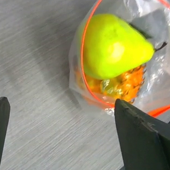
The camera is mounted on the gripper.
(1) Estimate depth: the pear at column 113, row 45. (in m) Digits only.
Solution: 0.223
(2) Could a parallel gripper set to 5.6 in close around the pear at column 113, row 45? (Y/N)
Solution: Y
